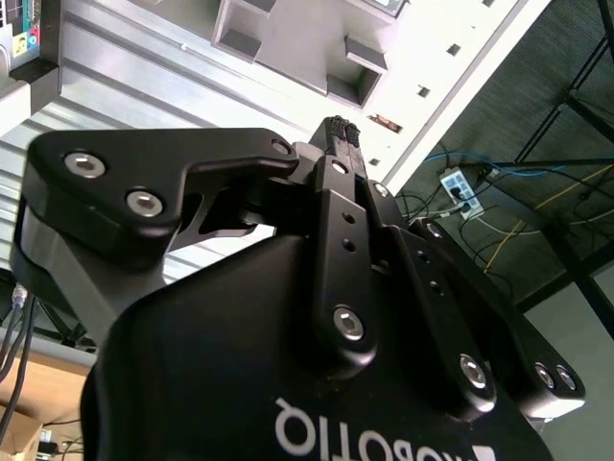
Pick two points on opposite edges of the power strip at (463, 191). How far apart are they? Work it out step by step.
True size ≈ 7.8 cm
Opposite edges: (452, 199), (471, 187)
Size in the image = sqrt((471 - 452)^2 + (199 - 187)^2) = 22 px
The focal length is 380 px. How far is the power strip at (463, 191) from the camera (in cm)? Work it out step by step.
Distance = focal length * true size / size in the image = 380 * 7.8 / 22 = 134.7 cm
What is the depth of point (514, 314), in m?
0.109
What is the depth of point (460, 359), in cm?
7.8
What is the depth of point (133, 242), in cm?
7.2
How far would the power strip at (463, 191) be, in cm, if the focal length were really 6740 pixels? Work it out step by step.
Distance = focal length * true size / size in the image = 6740 * 7.8 / 22 = 2389.6 cm
